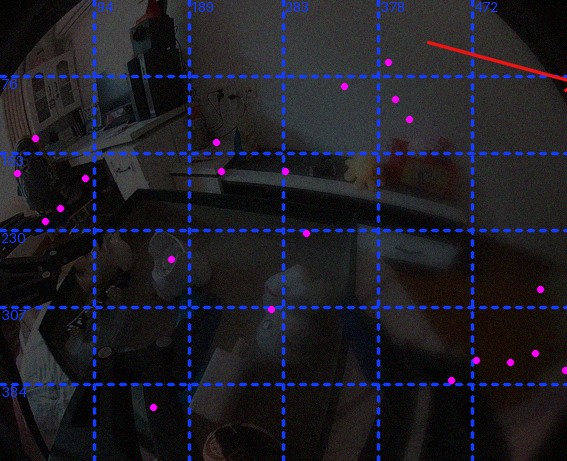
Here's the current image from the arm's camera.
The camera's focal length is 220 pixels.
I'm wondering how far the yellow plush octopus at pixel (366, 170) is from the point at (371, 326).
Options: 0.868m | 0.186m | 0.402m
0.868m
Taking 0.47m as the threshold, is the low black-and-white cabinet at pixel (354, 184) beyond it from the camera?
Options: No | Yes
Yes
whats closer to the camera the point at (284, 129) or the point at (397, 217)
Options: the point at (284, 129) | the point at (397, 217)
the point at (397, 217)
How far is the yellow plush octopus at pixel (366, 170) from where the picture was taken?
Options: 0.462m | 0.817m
0.817m
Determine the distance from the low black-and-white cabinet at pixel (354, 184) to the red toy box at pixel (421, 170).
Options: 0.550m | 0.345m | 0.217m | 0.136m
0.345m
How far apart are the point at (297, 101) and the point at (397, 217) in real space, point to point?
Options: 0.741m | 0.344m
0.741m
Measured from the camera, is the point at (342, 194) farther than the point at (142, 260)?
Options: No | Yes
Yes
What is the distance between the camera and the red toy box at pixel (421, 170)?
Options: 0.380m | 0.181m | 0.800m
0.800m
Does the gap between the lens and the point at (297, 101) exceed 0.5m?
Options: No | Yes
Yes
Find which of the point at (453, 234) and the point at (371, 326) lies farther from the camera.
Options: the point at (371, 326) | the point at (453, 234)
the point at (453, 234)
